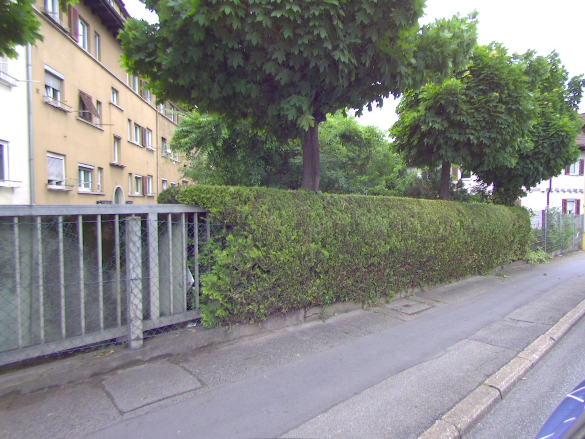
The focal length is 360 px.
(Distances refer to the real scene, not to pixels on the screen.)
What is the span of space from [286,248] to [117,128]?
1772 cm

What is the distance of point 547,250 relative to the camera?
41.4 feet

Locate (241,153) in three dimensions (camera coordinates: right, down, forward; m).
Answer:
(-1.77, -2.21, 12.49)

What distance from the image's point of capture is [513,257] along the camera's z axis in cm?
996

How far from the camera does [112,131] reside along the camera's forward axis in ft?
58.9

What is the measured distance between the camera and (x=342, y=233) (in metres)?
4.72

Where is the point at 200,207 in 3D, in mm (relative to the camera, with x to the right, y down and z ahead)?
(-918, -110, 3593)

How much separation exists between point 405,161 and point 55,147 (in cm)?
1237

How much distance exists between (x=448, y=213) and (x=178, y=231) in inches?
197

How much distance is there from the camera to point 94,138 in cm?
1618

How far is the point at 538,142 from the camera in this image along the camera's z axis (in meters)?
9.51

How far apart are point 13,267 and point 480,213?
8.07 metres

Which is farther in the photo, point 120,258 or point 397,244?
point 397,244

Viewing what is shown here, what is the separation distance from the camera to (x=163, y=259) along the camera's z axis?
3495 mm

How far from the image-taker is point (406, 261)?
19.6 feet

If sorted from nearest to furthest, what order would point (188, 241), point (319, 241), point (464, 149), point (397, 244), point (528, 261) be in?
point (188, 241) < point (319, 241) < point (397, 244) < point (464, 149) < point (528, 261)

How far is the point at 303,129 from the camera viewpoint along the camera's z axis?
183 inches

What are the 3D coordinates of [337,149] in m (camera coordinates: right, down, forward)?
(1.53, -2.30, 12.41)

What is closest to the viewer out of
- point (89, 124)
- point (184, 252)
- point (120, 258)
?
point (120, 258)

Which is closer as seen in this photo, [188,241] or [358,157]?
[188,241]

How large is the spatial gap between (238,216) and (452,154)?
5.19 m

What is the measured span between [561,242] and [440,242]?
10925 millimetres

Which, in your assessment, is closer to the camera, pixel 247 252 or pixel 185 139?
pixel 247 252
